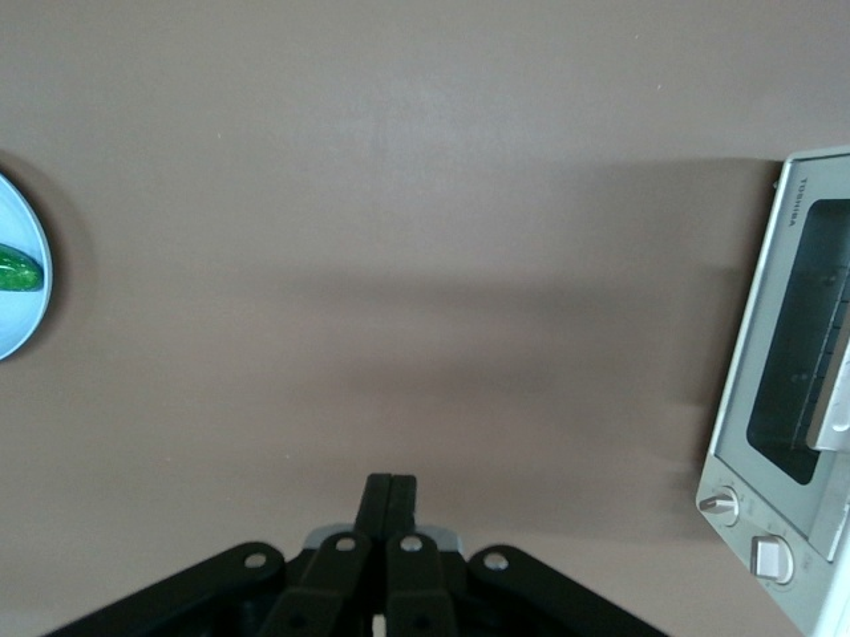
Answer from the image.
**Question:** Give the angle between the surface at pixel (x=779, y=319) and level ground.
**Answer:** around 67 deg

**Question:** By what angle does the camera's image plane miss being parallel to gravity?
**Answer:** around 77 deg

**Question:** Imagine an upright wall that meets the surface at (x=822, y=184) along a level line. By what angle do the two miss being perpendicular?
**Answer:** around 90 deg

